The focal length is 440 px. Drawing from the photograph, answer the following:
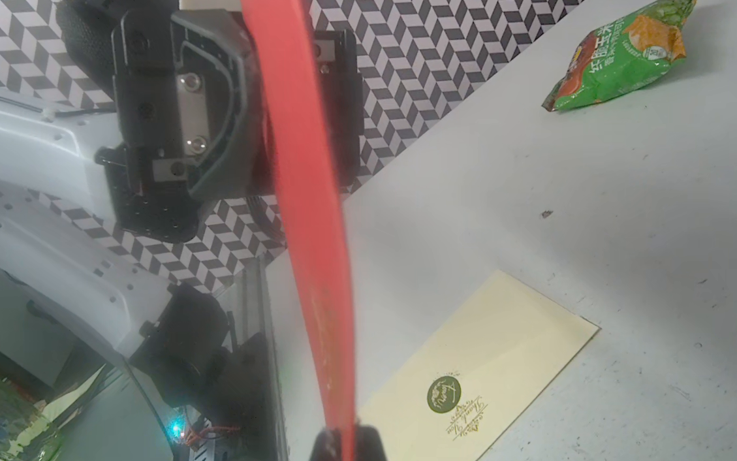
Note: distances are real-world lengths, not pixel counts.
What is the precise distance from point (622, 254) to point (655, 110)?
170mm

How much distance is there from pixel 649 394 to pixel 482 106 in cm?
44.8

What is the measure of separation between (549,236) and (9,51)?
2.134ft

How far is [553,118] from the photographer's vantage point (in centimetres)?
52.4

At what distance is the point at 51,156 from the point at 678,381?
40.8 centimetres

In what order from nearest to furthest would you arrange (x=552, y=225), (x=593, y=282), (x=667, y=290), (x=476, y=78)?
(x=667, y=290) → (x=593, y=282) → (x=552, y=225) → (x=476, y=78)

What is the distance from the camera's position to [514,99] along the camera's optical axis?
0.61m

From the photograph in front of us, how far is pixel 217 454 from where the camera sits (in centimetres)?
43.0

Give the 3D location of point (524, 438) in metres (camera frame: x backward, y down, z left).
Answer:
(-0.304, 0.123, -0.097)

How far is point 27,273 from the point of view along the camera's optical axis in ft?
1.13

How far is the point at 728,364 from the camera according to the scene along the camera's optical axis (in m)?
0.27

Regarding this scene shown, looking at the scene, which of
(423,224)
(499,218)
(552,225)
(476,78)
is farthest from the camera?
(476,78)

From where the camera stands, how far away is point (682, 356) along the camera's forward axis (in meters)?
0.29

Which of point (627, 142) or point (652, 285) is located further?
point (627, 142)

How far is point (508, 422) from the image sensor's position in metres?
0.32

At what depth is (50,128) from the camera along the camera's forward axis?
0.865 ft

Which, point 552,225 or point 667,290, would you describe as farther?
point 552,225

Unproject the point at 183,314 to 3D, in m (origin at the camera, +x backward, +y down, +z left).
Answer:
(-0.411, 0.076, 0.179)

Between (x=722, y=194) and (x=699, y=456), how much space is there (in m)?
0.18

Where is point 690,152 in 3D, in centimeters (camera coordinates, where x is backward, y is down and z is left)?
(-38.6, -6.2, -26.0)

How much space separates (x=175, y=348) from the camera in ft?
1.28

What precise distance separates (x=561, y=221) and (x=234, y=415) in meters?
0.35

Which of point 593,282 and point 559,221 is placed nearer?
point 593,282
